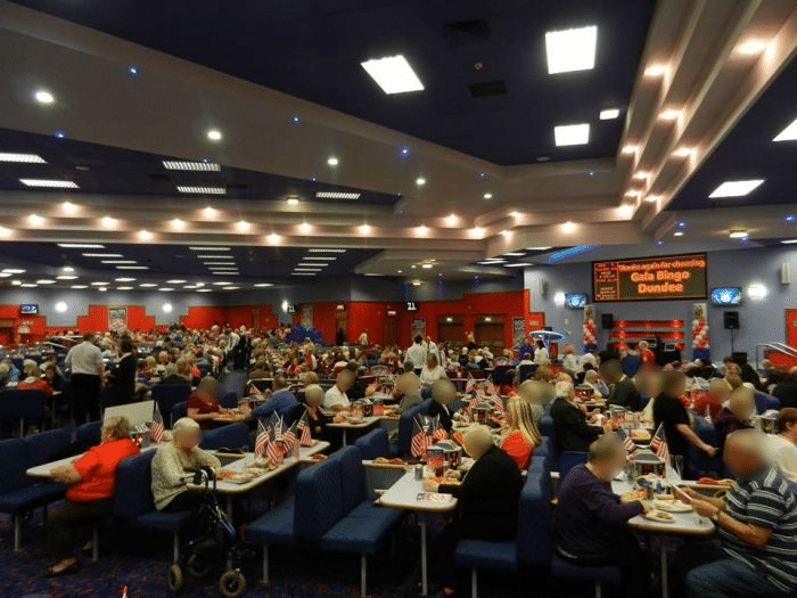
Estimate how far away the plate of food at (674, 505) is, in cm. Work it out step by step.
Edge pixels: (651, 500), (692, 511)
Real size ≈ 27.3 cm
Apparent size = sqrt((692 - 651)^2 + (511 - 500)^2) = 42 px
Focal length ≈ 570 px
Depth = focal length * real size / apparent size = 570 * 27.3 / 42 = 370.5 cm
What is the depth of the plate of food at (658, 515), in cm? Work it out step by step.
Edge pixels: (645, 513), (674, 519)
Real size ≈ 17.8 cm
Apparent size = sqrt((674 - 645)^2 + (519 - 513)^2) = 30 px
Depth = focal length * real size / apparent size = 570 * 17.8 / 30 = 338.2 cm
